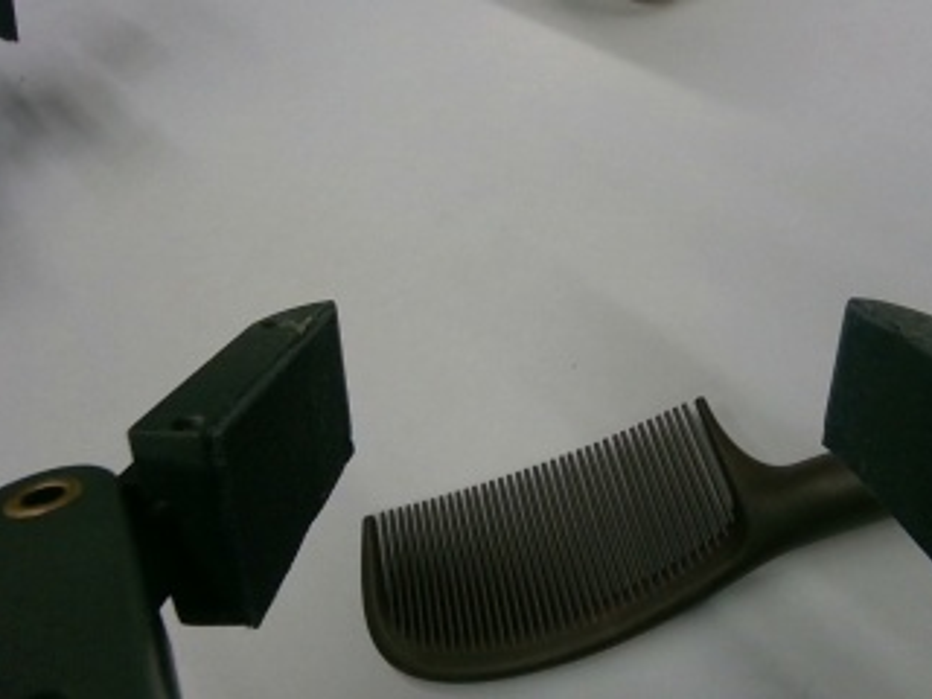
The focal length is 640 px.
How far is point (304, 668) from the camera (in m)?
0.17
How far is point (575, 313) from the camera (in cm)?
20.3
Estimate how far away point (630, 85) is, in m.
0.25
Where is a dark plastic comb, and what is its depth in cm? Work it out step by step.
Position in the image: (525, 569)
Edge pixels: (584, 450), (646, 626)
Apparent size = √((646 - 584)² + (626 - 450)²) = 187 px
Physical size ≈ 4.9 cm
Distance from the camera = focal length · physical size / apparent size = 640 · 4.9 / 187 = 16.8 cm
